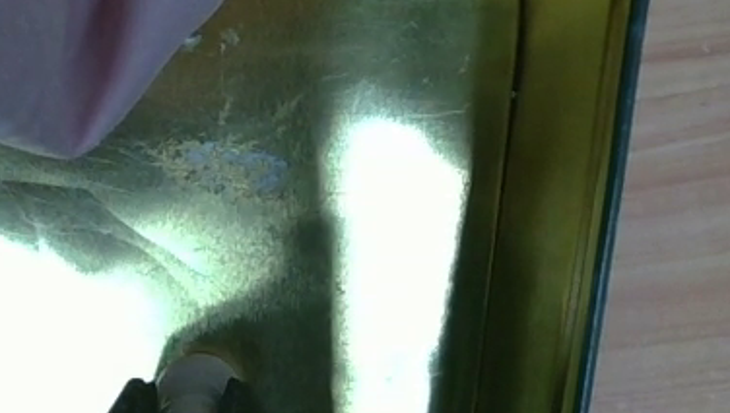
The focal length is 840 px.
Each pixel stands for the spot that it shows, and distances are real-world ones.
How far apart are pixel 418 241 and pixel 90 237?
0.198 ft

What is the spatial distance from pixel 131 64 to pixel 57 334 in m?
0.088

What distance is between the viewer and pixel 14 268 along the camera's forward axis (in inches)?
5.85

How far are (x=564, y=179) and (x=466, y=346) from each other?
5.1 centimetres

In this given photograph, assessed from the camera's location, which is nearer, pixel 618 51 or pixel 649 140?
pixel 618 51

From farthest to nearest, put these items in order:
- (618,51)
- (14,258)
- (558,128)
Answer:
1. (14,258)
2. (558,128)
3. (618,51)

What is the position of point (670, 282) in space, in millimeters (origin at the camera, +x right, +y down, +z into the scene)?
(56, 15, 165)

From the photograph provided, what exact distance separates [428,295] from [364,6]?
0.173ft

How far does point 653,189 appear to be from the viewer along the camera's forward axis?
0.163 metres

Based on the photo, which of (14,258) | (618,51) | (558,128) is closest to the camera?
(618,51)

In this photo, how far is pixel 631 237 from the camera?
16.4cm

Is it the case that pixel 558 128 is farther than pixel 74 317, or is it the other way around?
pixel 74 317

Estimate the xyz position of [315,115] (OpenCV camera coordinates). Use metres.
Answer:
(-0.009, -0.016, 0.152)

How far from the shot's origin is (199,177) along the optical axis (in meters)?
0.151

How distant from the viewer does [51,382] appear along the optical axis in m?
0.151

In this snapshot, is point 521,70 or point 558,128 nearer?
point 558,128

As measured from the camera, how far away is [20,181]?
0.482ft

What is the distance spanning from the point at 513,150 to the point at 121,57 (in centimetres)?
9.0

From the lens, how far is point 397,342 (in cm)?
15.8

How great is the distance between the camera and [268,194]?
15.2 cm

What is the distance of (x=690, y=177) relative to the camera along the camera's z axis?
163mm

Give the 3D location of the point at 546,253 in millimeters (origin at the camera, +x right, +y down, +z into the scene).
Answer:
(25, 7, 124)
